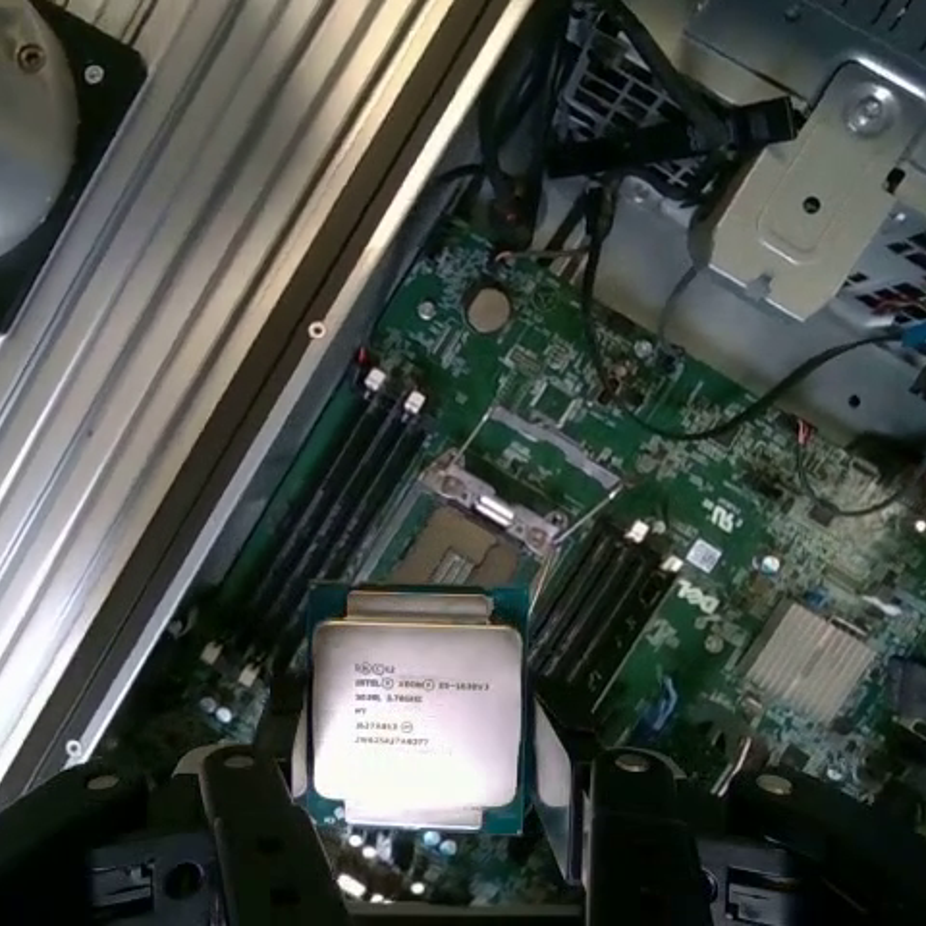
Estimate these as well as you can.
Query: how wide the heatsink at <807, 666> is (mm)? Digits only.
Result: 47
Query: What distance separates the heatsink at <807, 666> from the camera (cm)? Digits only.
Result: 34.1
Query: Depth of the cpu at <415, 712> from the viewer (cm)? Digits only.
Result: 14.2
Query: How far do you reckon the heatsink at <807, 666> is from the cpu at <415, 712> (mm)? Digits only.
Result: 280
